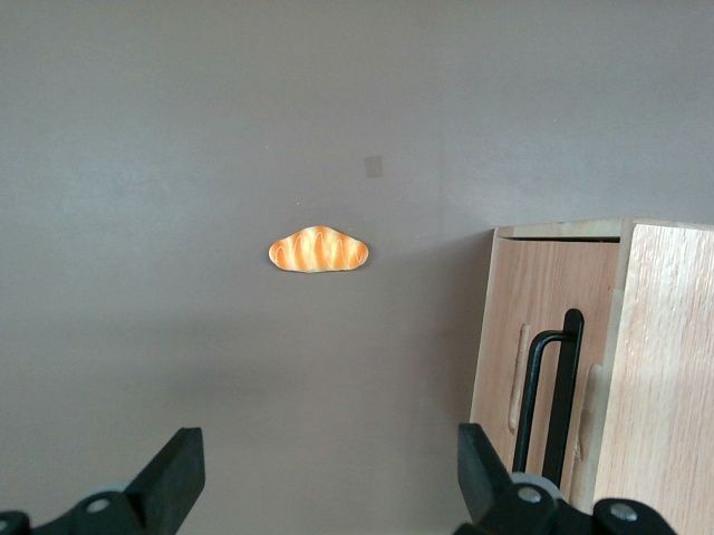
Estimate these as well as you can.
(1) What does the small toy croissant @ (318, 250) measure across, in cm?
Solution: 6.4
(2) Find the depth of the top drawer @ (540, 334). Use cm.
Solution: 36.3
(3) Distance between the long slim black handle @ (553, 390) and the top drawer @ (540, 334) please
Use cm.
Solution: 7.3
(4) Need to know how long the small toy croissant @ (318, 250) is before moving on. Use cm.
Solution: 13.6
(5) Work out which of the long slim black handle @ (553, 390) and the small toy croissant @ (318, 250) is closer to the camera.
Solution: long slim black handle
